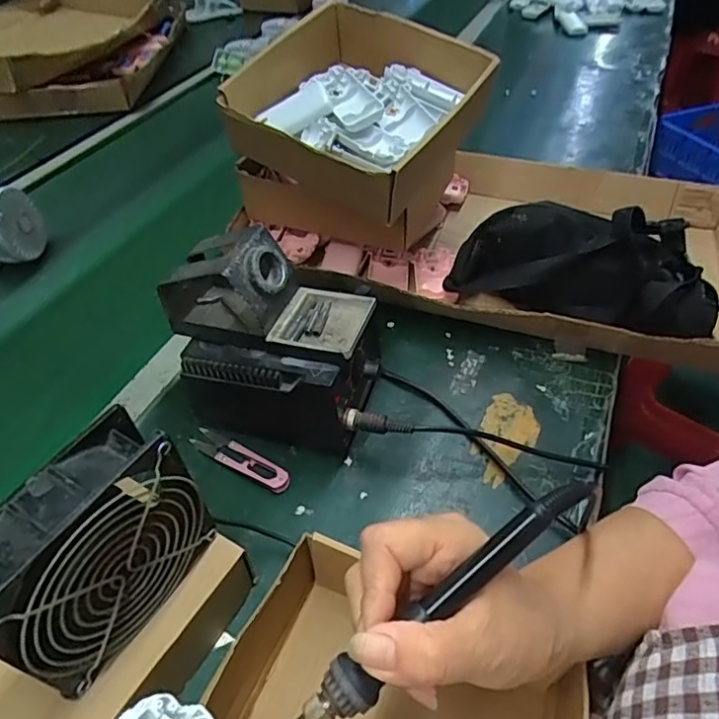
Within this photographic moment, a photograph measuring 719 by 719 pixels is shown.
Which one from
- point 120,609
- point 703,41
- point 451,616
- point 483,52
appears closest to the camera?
point 451,616

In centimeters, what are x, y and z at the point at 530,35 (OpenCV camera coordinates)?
(43.8, -83.0, 143.2)

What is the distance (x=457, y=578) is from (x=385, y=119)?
485 millimetres

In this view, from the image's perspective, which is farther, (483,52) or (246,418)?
(483,52)

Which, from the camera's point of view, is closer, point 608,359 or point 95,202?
point 608,359

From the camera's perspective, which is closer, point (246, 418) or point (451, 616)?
point (451, 616)

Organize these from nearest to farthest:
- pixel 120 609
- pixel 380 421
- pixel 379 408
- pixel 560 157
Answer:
pixel 120 609 < pixel 380 421 < pixel 379 408 < pixel 560 157

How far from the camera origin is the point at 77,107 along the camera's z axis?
3.405 feet

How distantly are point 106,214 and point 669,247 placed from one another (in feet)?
2.427

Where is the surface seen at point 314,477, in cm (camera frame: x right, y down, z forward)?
(-3.8, 10.0, 47.3)

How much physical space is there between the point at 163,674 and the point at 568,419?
382 mm

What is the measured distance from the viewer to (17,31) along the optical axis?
1.389 meters

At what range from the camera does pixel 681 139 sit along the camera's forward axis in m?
1.693

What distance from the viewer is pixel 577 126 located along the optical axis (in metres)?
0.937

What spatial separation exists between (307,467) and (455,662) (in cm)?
27.3

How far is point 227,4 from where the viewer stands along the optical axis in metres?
1.554

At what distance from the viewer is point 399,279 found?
2.126 ft

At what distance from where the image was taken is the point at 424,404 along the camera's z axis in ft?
1.711

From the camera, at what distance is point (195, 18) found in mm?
1542

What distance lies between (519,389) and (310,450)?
206 millimetres

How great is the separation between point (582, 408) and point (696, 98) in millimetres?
2039

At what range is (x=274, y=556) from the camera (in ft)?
1.422

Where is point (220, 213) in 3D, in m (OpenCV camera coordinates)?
(-0.192, -0.202, 0.776)
